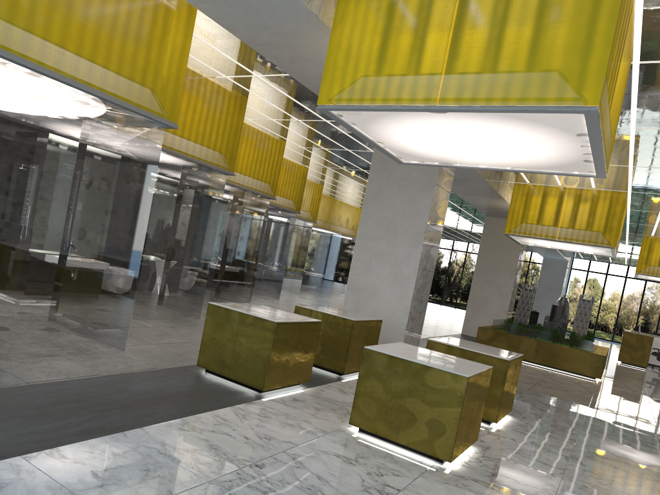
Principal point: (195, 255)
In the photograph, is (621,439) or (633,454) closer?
(633,454)

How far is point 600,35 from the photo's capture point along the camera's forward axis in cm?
544

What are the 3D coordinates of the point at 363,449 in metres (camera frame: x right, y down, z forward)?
(2.03, 2.35, 6.69)

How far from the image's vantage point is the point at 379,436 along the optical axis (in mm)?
7134

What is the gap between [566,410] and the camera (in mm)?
11527

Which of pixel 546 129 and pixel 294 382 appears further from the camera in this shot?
pixel 294 382

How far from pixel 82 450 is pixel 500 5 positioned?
641cm

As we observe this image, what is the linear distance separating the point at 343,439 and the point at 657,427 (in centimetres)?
923

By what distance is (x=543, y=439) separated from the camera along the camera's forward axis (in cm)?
878

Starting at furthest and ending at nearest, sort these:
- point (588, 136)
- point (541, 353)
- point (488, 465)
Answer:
point (541, 353) > point (488, 465) > point (588, 136)

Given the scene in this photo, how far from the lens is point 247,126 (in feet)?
56.4

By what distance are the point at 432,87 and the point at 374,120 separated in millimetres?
1115

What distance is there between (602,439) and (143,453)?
346 inches

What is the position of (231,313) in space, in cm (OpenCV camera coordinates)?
(55, 90, 856)

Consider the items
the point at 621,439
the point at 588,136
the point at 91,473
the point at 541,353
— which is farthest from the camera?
the point at 541,353

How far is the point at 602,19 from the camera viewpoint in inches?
214

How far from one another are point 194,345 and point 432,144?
567 cm

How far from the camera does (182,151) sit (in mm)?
12660

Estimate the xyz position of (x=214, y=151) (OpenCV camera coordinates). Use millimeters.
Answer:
(469, -2589, 13600)

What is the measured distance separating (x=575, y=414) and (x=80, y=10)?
12090 mm

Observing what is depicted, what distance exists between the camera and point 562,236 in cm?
1770

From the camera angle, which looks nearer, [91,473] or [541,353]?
[91,473]

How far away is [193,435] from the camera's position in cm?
609
